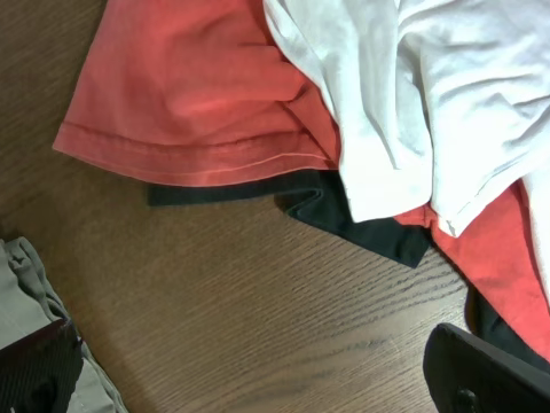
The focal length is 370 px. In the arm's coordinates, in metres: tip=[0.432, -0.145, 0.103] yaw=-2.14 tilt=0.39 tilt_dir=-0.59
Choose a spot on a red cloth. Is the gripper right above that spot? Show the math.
Red cloth: pixel (198, 113)
Where the gripper would land: (251, 260)
Offset right in the picture ≈ -0.028 m
Offset up in the picture ≈ 0.079 m
Picture right, in the arm's axes = (cos(yaw), sin(yaw)) = (cos(-2.14), sin(-2.14)) = (-0.539, -0.842)
Picture up, in the arm's axes = (-sin(yaw), cos(yaw)) = (0.842, -0.539)
Move = offset right × picture right + offset up × picture up = -0.028 × (-0.539, -0.842) + 0.079 × (0.842, -0.539) = (0.082, -0.019) m
New position = tip + move = (0.432, -0.145) + (0.082, -0.019) = (0.514, -0.164) m
Length of the move = √(0.082² + (-0.019)²) = 0.084 m
Lined up (within 0.02 m)? 0.084 ≥ 0.02, so no
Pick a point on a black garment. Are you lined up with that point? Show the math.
Black garment: pixel (307, 189)
Where the gripper would land: (251, 260)
Offset right in the picture ≈ 0.028 m
Offset up in the picture ≈ 0.039 m
Picture right, in the arm's axes = (cos(yaw), sin(yaw)) = (cos(-2.14), sin(-2.14)) = (-0.539, -0.842)
Picture up, in the arm's axes = (-sin(yaw), cos(yaw)) = (0.842, -0.539)
Move = offset right × picture right + offset up × picture up = 0.028 × (-0.539, -0.842) + 0.039 × (0.842, -0.539) = (0.018, -0.045) m
New position = tip + move = (0.432, -0.145) + (0.018, -0.045) = (0.450, -0.190) m
Length of the move = √(0.018² + (-0.045)²) = 0.048 m
Lined up (within 0.02 m)? 0.048 ≥ 0.02, so no
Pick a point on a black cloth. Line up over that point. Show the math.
Black cloth: pixel (490, 328)
Where the gripper would land: (251, 260)
Offset right in the picture ≈ 0.134 m
Offset up in the picture ≈ -0.037 m
Picture right, in the arm's axes = (cos(yaw), sin(yaw)) = (cos(-2.14), sin(-2.14)) = (-0.539, -0.842)
Picture up, in the arm's axes = (-sin(yaw), cos(yaw)) = (0.842, -0.539)
Move = offset right × picture right + offset up × picture up = 0.134 × (-0.539, -0.842) + (-0.037) × (0.842, -0.539) = (-0.103, -0.093) m
New position = tip + move = (0.432, -0.145) + (-0.103, -0.093) = (0.329, -0.238) m
Length of the move = √((-0.103)² + (-0.093)²) = 0.139 m
Already lined up (within 0.02 m)? 0.139 ≥ 0.02, so no
